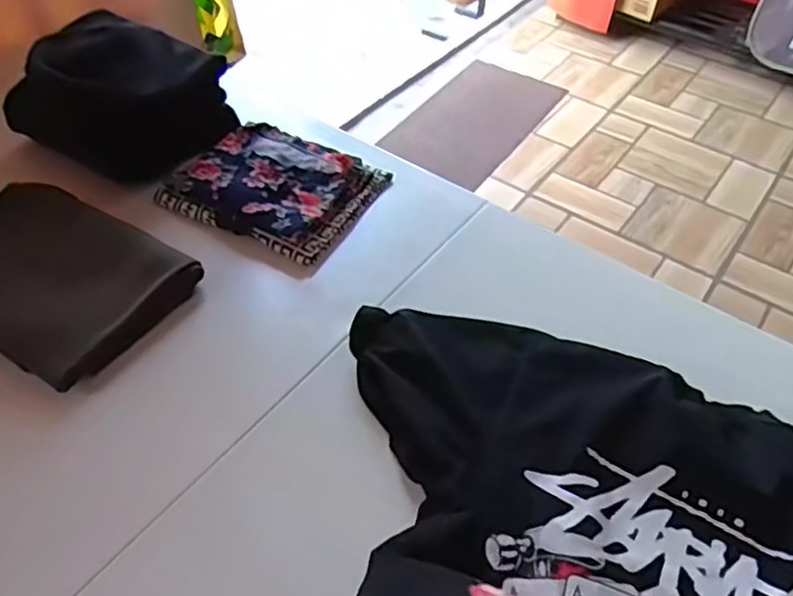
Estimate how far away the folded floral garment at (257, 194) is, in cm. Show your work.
Edge pixels: (153, 200), (391, 174)
True size ~ 33.7 cm
Size in pixels = sqrt((391 - 153)**2 + (200 - 174)**2) = 239 px
Focal length ~ 680 px
Distance = focal length * true size / size in pixels = 680 * 33.7 / 239 = 95.9 cm
